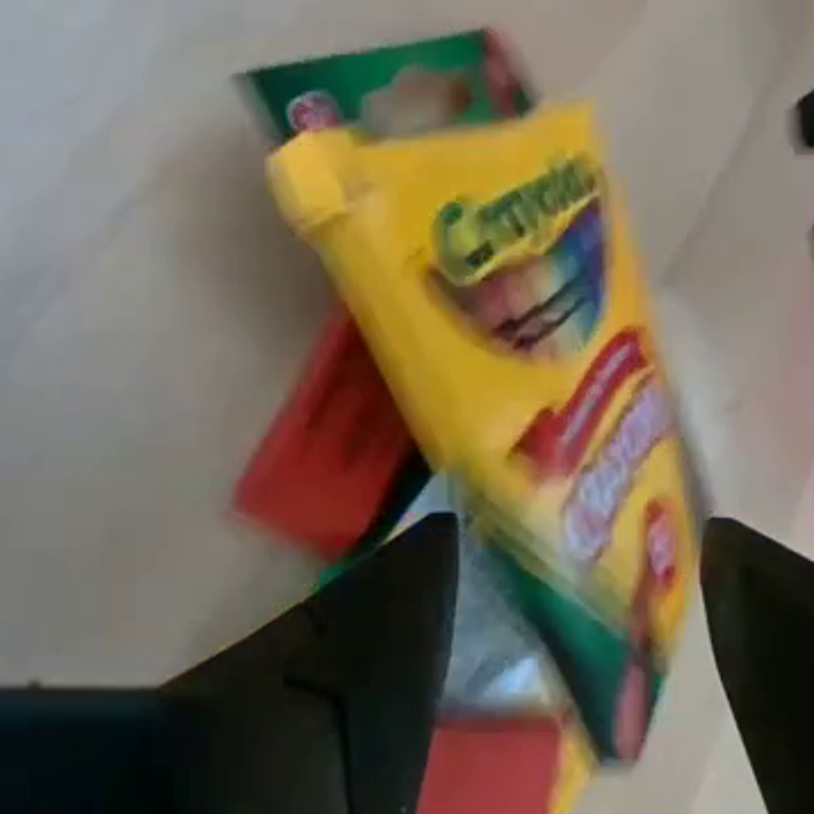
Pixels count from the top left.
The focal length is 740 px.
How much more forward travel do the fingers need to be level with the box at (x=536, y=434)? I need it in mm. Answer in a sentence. Projected onto the approach axis, the distance from the fingertips to the box at (x=536, y=434) comes to 7 millimetres.
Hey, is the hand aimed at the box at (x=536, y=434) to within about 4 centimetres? Yes.
